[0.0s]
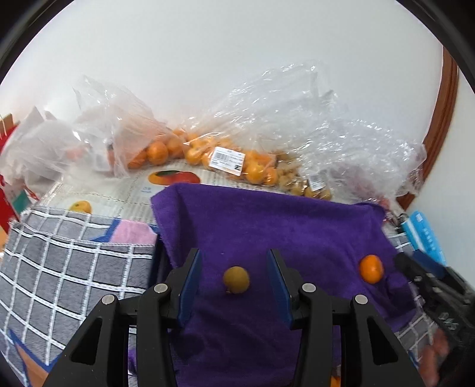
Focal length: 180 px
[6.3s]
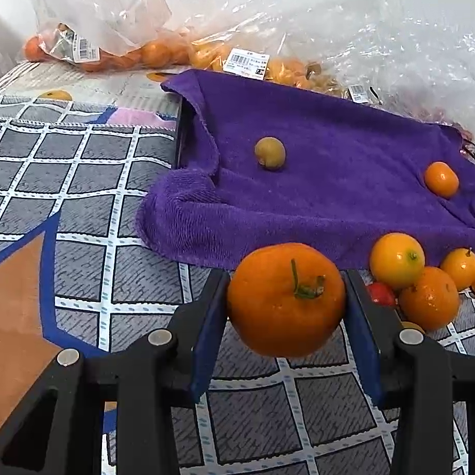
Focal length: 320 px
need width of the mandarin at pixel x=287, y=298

about 3.9 cm

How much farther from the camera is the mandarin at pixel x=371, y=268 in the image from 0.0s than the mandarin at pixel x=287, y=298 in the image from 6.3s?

8.3 cm

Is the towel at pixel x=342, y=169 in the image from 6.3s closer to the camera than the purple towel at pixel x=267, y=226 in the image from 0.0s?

no

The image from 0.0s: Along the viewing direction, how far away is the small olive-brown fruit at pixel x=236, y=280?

about 15.2 cm

